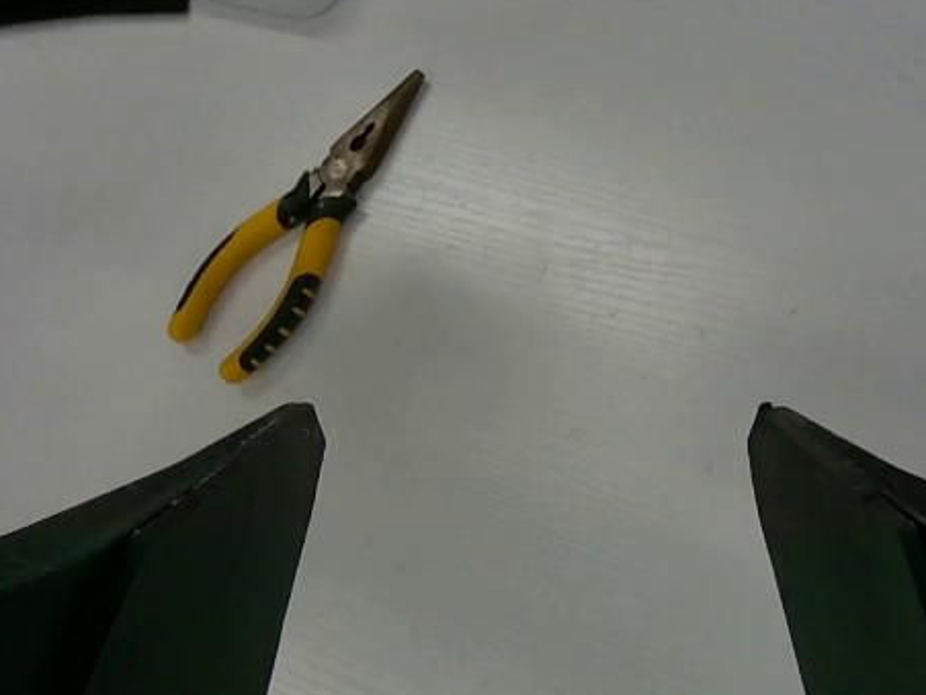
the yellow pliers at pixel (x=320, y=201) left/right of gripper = Left
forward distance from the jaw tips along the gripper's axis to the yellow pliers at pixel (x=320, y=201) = 7 inches
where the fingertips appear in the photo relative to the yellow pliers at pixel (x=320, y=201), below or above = Below
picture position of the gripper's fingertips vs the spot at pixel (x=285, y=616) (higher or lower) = Higher
